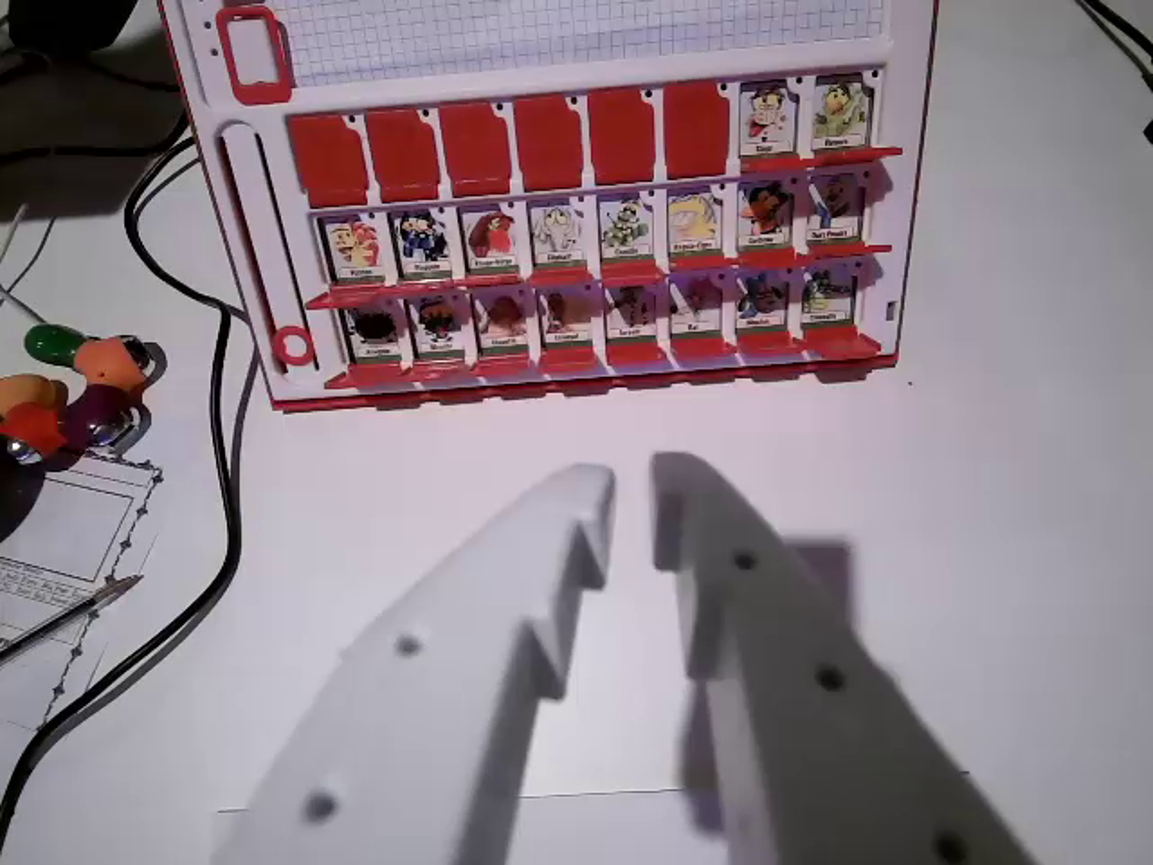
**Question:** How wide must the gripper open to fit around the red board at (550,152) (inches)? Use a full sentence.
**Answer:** The true width of the red board at (550,152) is 1.1 in.

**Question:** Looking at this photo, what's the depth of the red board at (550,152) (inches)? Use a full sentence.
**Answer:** Looking through the camera, the red board at (550,152) is about 10.6 in away.

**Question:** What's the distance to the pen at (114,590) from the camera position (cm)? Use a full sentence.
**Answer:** The depth of the pen at (114,590) is 28.6 cm.

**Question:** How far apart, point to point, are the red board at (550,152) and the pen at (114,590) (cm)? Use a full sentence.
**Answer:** Measured in 3D, the distance from the red board at (550,152) to the pen at (114,590) is 27.9 cm.

